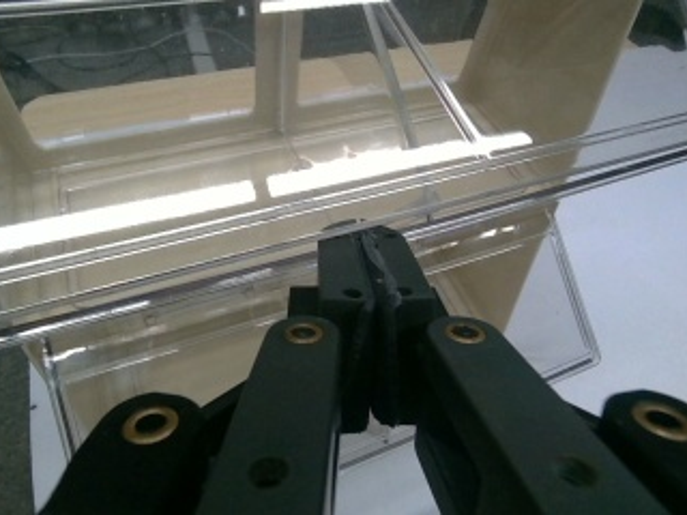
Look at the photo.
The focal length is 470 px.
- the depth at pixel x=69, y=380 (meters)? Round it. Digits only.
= 0.19
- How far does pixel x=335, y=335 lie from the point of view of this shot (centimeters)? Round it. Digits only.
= 7
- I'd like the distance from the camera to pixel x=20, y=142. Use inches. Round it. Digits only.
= 8
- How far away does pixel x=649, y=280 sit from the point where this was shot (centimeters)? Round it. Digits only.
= 40
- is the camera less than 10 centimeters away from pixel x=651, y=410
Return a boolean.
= True
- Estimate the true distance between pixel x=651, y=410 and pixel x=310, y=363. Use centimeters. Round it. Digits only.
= 5
